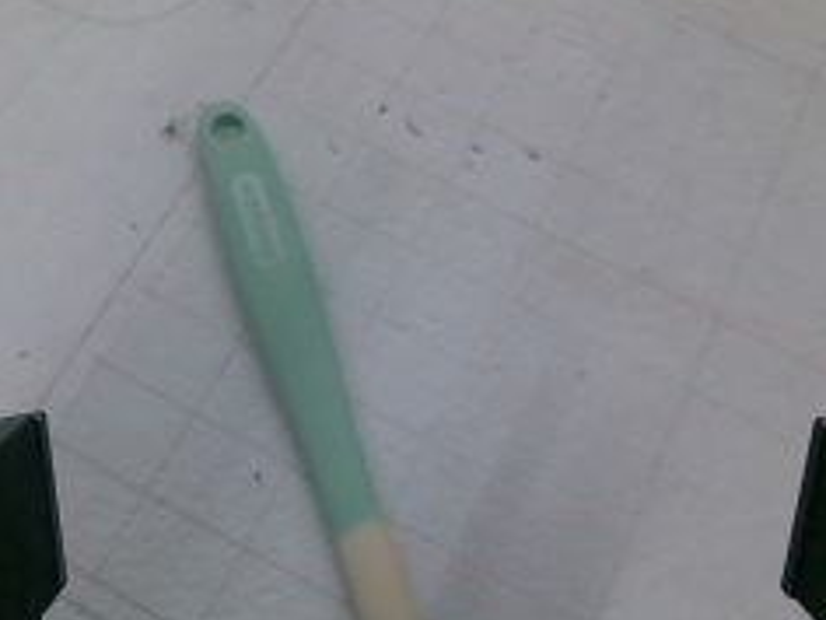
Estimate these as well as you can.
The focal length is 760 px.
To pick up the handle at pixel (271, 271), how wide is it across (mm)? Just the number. 17
